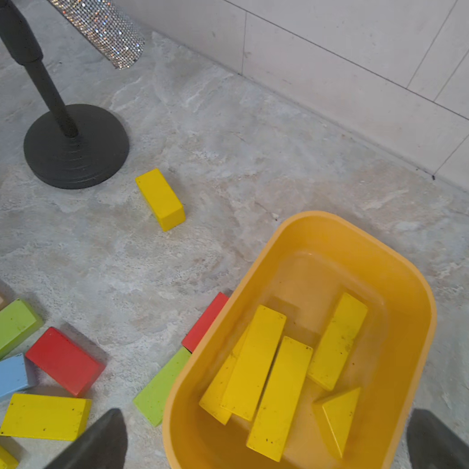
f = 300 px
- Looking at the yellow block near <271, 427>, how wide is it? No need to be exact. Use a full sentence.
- The real width of the yellow block near <271, 427> is roughly 3 cm.
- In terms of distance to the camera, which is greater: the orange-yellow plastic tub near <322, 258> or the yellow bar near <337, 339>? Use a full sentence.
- Comparing how far the orange-yellow plastic tub near <322, 258> and the yellow bar near <337, 339> are from the camera, the farther is the orange-yellow plastic tub.
